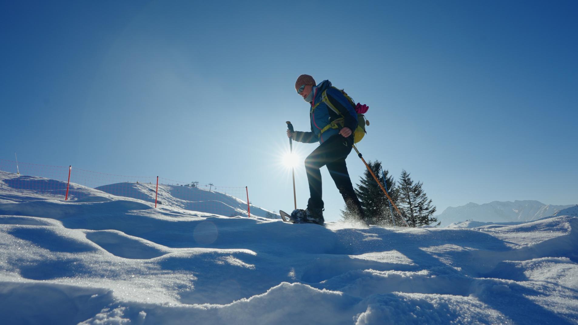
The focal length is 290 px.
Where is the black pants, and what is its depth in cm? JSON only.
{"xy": [335, 169], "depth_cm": 323.9}
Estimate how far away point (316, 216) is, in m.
3.025
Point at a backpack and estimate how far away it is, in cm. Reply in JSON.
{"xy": [341, 119], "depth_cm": 307.7}
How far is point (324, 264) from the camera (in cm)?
161.6
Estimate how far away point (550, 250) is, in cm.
168.8
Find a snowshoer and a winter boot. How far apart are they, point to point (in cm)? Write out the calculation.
Snowshoer: at (327, 145), depth ≈ 307.7 cm
Winter boot: at (307, 216), depth ≈ 301.7 cm
Difference across the image ≈ 77.5 cm
Depth difference = 307.7 - 301.7 = 6.0 cm
Straight-line distance = sqrt(difference across the image^2 + depth difference^2) = sqrt(77.5^2 + 6.0^2) = 77.7 cm
